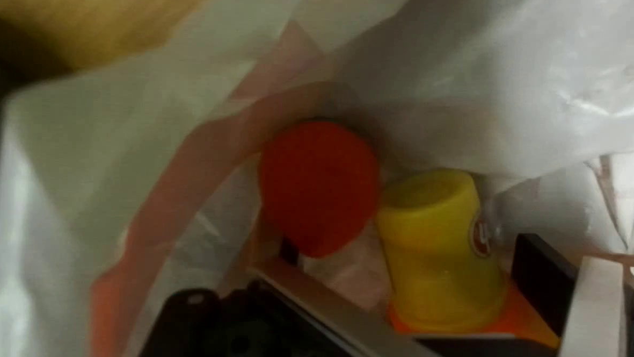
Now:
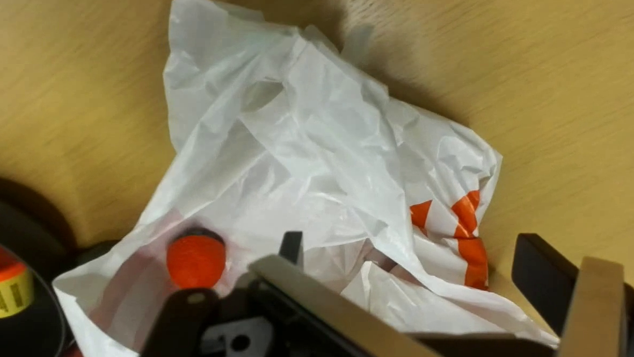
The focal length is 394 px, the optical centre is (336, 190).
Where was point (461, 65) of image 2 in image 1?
out of view
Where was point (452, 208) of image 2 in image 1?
out of view
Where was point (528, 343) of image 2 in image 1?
on the gripper
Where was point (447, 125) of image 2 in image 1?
out of view
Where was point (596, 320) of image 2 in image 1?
on the gripper
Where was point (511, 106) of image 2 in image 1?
out of view
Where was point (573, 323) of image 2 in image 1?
on the gripper
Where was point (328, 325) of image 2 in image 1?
on the gripper
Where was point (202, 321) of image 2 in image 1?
on the gripper
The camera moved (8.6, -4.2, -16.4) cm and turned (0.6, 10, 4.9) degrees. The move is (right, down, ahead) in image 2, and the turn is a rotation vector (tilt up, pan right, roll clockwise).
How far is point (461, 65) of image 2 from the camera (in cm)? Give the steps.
In image 1: out of view, so can't triangulate
Estimated depth ≈ 27.1 cm
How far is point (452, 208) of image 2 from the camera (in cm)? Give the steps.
In image 1: out of view, so can't triangulate
Estimated depth ≈ 27.3 cm
